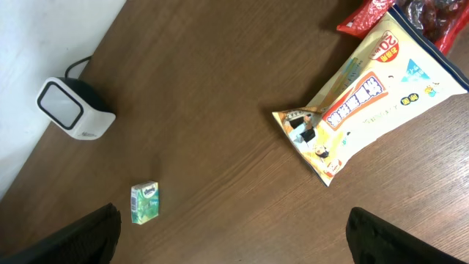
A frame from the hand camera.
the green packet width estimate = 5.9 centimetres
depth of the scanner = 47.1 centimetres
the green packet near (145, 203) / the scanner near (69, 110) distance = 23.9 centimetres
